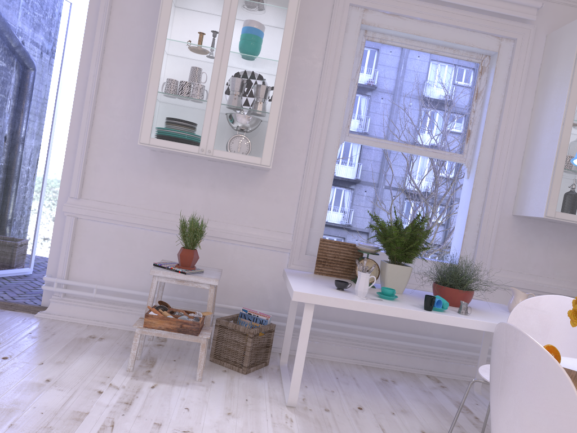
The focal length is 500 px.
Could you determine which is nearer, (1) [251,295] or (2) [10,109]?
(1) [251,295]

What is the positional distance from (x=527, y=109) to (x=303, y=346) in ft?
7.93

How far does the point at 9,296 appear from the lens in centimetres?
368

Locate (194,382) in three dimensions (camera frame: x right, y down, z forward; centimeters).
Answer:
(-51, 90, 271)

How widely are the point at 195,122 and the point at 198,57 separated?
0.39 metres

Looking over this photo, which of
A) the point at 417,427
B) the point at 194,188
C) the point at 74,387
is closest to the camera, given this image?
the point at 74,387

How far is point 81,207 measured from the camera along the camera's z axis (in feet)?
11.1

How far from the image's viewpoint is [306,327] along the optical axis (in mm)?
2565

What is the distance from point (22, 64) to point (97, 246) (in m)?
1.70

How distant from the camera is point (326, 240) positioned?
127 inches

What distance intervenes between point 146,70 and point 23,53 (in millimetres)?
1297

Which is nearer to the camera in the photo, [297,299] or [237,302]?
[297,299]

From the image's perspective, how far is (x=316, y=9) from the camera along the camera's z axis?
3.45 metres

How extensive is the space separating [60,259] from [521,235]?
10.7 feet

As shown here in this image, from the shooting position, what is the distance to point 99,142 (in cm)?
339

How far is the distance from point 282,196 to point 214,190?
1.53ft

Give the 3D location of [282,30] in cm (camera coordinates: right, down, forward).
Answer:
(-4, -114, 305)

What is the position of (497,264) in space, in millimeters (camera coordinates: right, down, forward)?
(1522, 351, 3644)

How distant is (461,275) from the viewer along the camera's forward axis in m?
3.00

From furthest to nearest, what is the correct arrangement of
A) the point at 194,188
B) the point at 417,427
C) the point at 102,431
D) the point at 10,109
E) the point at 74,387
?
the point at 10,109
the point at 194,188
the point at 417,427
the point at 74,387
the point at 102,431

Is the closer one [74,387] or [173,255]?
[74,387]

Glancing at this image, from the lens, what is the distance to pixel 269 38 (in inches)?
120

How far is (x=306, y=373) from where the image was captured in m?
3.16
